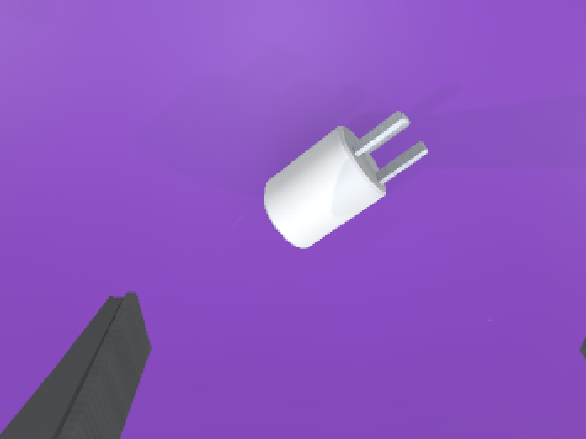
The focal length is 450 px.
Of the two, the plug at (334, 182) and the spot at pixel (509, 135), which is closest to the camera?
Options: the plug at (334, 182) | the spot at pixel (509, 135)
Answer:
the plug at (334, 182)
Looking at this photo, what's the depth of the spot at pixel (354, 387)?
Options: 30.4 inches | 16.8 inches | 5.1 inches | 9.3 inches
Answer:
9.3 inches
Are the camera and the spot at pixel (320, 285) separated by more than 3.2 inches?
Options: Yes | No
Answer:
Yes
